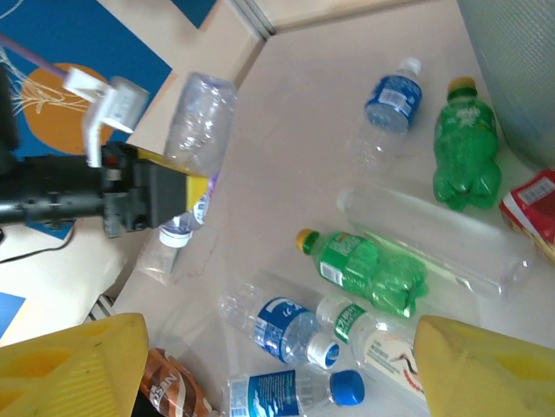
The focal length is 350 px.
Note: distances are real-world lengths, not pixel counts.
Straight-line distance, pixel [410, 188] to pixel [430, 269]: 11.8 centimetres.
In this photo, of pixel [410, 188] and pixel [374, 396], the one closer to the camera is pixel [374, 396].
In this image, the depth of pixel [286, 260] is roughly 48.2 centimetres.
The photo places pixel [430, 269] at a depth of 33.6 centimetres.
As far as I can tell, pixel [65, 218] is 28.6 centimetres from the camera.
The camera sees pixel [501, 367] at a depth of 6.5 centimetres.
Pixel [65, 218] lies at a distance from pixel [286, 260] of about 28.0 centimetres.
Straight-line distance, pixel [478, 176] to pixel [501, 367]: 30.8 centimetres.
